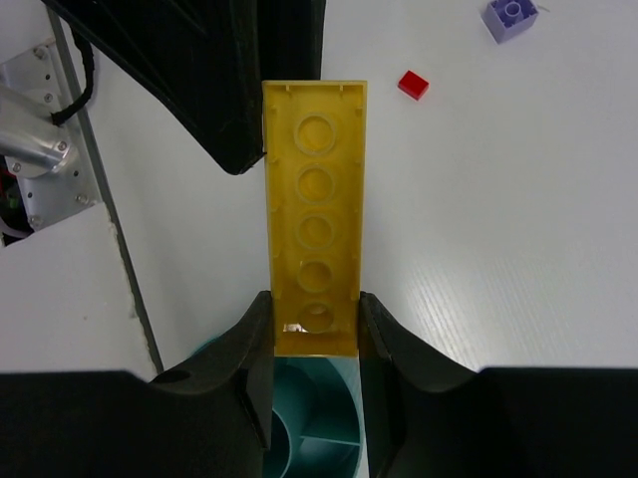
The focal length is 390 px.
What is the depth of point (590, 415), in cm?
3.2
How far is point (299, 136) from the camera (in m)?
0.122
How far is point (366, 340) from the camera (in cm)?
9.6
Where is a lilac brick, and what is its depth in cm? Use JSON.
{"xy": [508, 19], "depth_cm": 34.5}
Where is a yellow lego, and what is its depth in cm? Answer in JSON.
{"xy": [313, 119], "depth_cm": 12.0}
